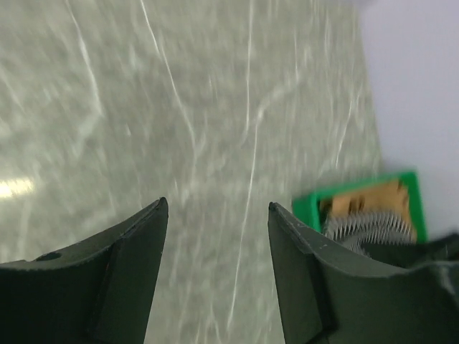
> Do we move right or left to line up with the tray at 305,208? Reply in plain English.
Right, I think.
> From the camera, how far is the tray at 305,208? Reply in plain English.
The tray at 305,208 sits about 48 cm away.
